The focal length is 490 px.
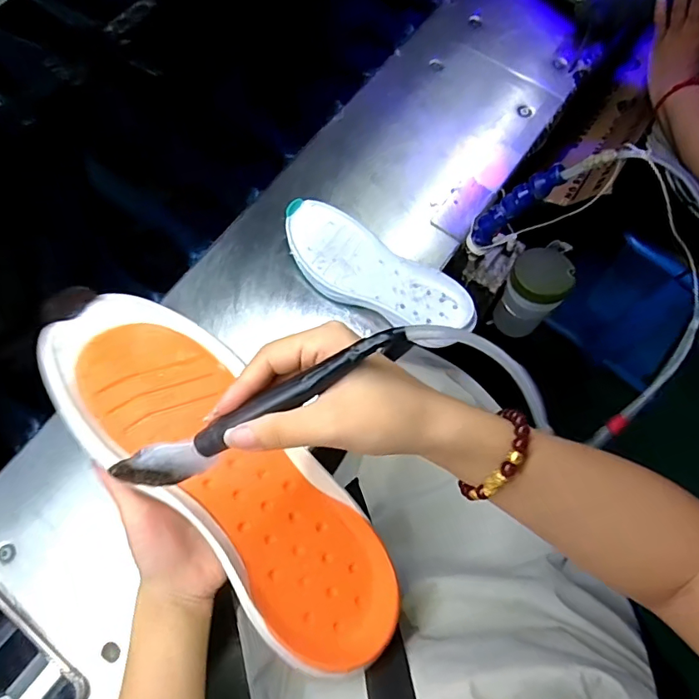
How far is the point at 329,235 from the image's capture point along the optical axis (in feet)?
1.724

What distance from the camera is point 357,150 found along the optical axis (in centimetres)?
59.0

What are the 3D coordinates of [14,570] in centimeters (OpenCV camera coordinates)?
(-28.8, 19.0, 41.9)

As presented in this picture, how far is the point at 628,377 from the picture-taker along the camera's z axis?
3.467ft

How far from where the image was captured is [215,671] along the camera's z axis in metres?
0.540

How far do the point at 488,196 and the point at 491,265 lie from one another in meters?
0.084

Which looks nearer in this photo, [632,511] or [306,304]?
[632,511]

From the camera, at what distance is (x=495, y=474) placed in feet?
0.828

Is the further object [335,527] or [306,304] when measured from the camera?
[306,304]

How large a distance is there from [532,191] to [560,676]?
0.385m

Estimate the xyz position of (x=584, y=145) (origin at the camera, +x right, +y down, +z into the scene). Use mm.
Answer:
(348, -302, 720)

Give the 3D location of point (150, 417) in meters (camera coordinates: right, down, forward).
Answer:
(-0.140, 0.048, 0.342)

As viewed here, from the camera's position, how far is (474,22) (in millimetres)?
639

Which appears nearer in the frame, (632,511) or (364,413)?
(364,413)

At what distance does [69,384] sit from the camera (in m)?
0.322

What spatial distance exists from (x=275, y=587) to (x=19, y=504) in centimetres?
26.3

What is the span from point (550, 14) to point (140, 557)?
30.07 inches

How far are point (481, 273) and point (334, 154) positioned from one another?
9.04 inches

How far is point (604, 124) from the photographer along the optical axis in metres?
0.732

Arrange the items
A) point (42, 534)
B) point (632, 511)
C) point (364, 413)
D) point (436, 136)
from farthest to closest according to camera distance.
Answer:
point (436, 136)
point (42, 534)
point (632, 511)
point (364, 413)

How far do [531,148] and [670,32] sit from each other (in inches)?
8.57

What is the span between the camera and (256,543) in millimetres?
334

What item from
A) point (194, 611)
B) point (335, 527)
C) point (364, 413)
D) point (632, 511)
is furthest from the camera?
point (335, 527)
